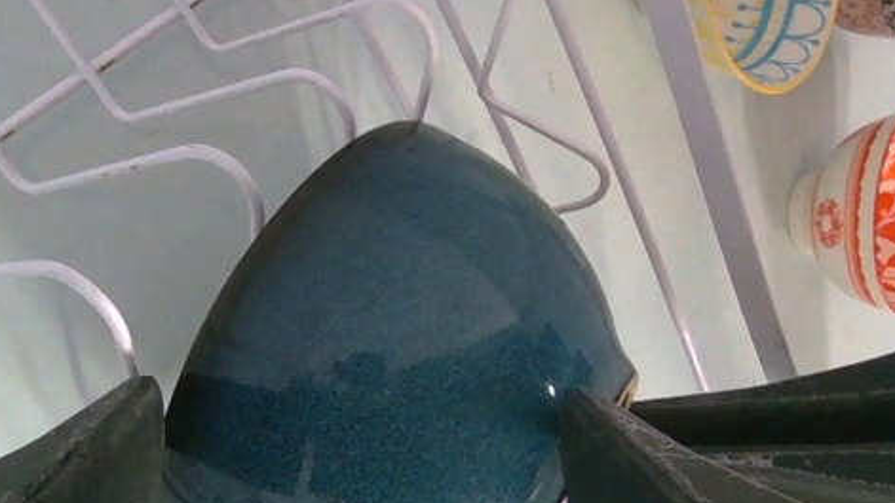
**In which direction and by how much should the end effector translate sideways to align with the red-patterned bowl at 867,209, in centimeters? No need to be exact. Say it as you would aloud.**
Right by twenty-six centimetres.

**How far does the arm still need to advance before the fingertips are even with the red-patterned bowl at 867,209, in centimeters? No need to be exact. Say it as you would aloud.**
Twenty-two centimetres.

